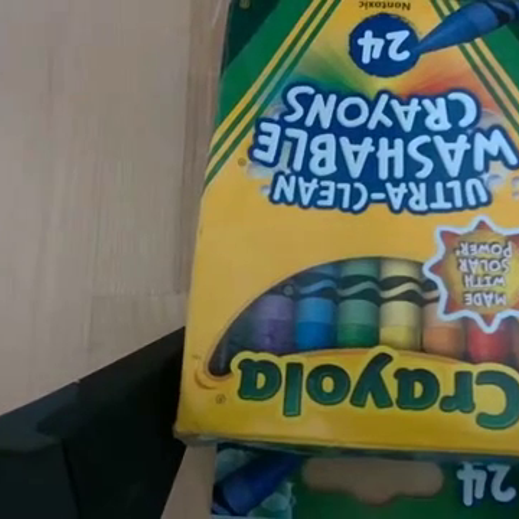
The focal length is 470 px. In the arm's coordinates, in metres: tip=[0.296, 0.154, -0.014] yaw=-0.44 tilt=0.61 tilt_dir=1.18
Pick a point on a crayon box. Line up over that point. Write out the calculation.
Crayon box: at (381, 325)
Going straight down, the gripper lands at: (368, 341)
Gap right in the picture ≈ 0.000 m
Gap up in the picture ≈ 0.001 m
Picture right, in the arm's axes = (cos(yaw), sin(yaw)) = (cos(-0.44), sin(-0.44)) = (0.905, -0.426)
Picture up, in the arm's axes = (-sin(yaw), cos(yaw)) = (0.426, 0.905)
Move = gap right × picture right + gap up × picture up = 0.000 × (0.905, -0.426) + 0.001 × (0.426, 0.905) = (0.000, 0.001) m
Target = tip + move = (0.296, 0.154) + (0.000, 0.001) = (0.296, 0.155) m
Distance to move = √(0.000² + 0.001²) = 0.001 m
Lined up to begin with (within 0.02 m)? 0.001 < 0.02, so yes
